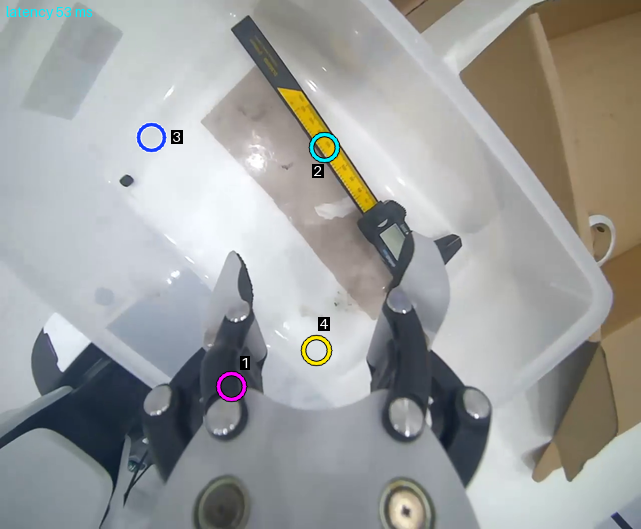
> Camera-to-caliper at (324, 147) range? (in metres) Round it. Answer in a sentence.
The range from the camera to the caliper at (324, 147) is 0.17 m.
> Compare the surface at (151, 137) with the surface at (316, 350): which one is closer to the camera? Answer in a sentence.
Comparing the surface at (151, 137) with the surface at (316, 350), the nearer to the camera is the surface at (151, 137).
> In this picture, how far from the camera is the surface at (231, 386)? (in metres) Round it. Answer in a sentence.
The surface at (231, 386) appears at a camera distance of 0.06 m.
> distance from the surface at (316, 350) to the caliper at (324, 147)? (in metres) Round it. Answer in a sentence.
The segment joining the surface at (316, 350) and the caliper at (324, 147) has a length of 0.17 m.
